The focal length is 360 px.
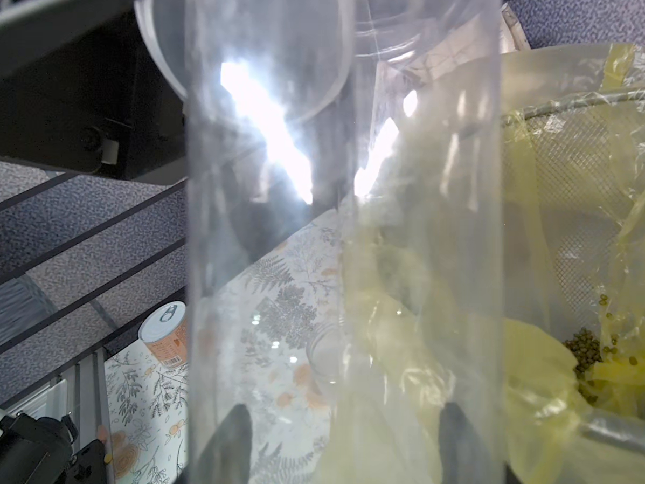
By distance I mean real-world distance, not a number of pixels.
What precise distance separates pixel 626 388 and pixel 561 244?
0.11 metres

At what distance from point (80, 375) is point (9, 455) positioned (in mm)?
326

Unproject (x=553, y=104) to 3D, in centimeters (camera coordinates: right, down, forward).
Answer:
(16.8, -9.3, 24.9)

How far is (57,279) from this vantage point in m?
0.63

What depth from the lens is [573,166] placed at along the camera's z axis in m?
0.26

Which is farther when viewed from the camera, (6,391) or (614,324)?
(6,391)

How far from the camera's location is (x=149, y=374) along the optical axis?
23.89 inches

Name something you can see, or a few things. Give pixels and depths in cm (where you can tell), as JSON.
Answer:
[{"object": "slim clear jar", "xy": [344, 171]}, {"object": "orange can", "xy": [167, 334], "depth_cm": 57.0}, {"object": "mung beans", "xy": [583, 347], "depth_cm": 30.9}]

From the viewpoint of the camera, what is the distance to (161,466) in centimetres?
46.8

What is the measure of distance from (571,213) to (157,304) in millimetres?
707

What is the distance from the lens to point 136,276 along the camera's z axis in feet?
2.29

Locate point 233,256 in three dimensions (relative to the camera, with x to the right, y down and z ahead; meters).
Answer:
(-0.015, 0.002, 0.061)

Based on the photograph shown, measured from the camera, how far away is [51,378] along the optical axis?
26.40 inches

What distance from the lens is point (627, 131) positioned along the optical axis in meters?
0.24

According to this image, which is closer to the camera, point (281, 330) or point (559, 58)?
point (281, 330)

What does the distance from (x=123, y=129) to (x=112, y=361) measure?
2.159ft

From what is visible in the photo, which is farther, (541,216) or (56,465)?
(56,465)

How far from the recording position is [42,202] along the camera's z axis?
584mm
